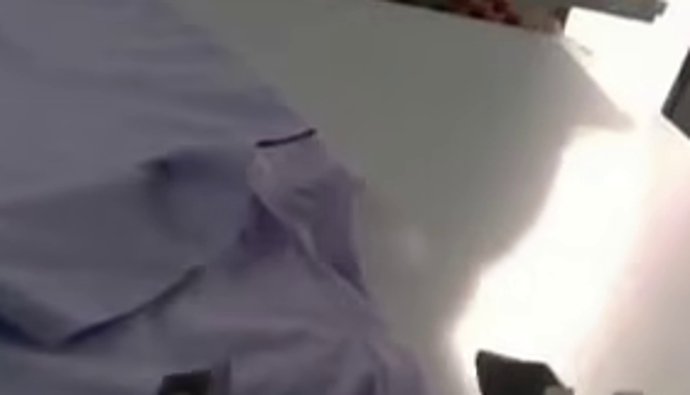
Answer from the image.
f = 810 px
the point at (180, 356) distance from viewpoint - 0.26 m
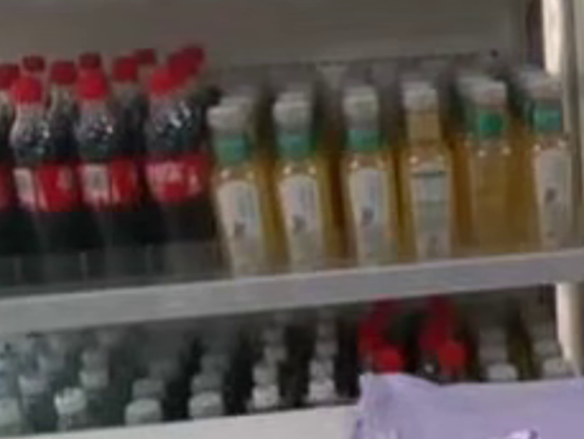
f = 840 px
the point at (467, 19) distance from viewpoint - 1.25 m
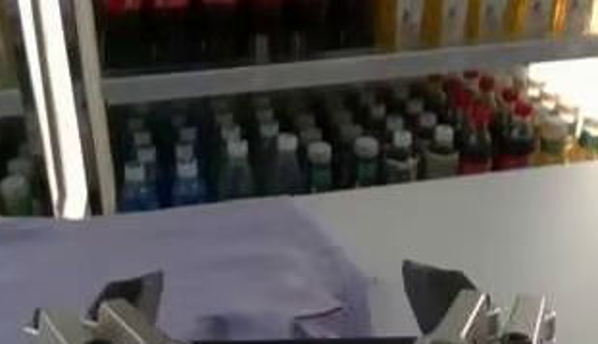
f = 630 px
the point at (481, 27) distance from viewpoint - 1.02 m
